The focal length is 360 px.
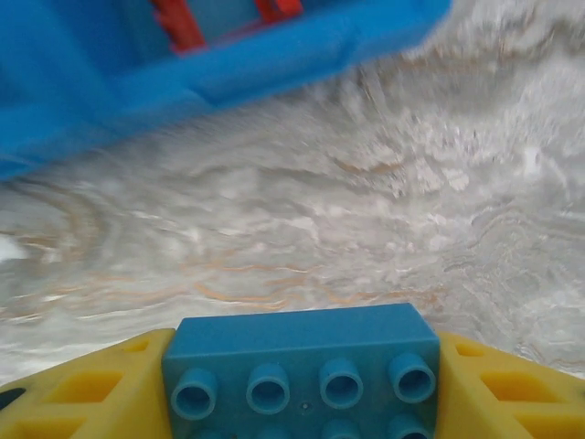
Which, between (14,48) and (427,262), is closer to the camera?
(14,48)

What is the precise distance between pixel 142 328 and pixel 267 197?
100 millimetres

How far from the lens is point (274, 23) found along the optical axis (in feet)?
0.575

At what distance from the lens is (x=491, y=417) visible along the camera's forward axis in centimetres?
6.1

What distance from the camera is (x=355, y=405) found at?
0.081 m

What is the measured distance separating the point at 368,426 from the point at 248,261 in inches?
5.02

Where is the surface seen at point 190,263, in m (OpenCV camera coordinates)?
(-0.059, 0.024, 0.198)

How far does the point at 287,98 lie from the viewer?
0.200m

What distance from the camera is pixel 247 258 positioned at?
200 millimetres

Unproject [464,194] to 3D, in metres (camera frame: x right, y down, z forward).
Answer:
(0.097, -0.015, 0.206)

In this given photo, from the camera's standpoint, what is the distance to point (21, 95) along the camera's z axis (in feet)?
0.423

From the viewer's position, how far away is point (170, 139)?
19.6 cm

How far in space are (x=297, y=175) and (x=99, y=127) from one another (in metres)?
0.099

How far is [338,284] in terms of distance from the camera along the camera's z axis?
203 mm

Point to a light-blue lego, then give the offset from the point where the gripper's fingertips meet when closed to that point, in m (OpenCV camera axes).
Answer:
[302,361], offset (0.000, -0.004, -0.014)

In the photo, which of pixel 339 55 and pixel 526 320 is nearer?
pixel 339 55

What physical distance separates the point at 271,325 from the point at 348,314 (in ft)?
0.065

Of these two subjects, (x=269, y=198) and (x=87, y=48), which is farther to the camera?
(x=269, y=198)
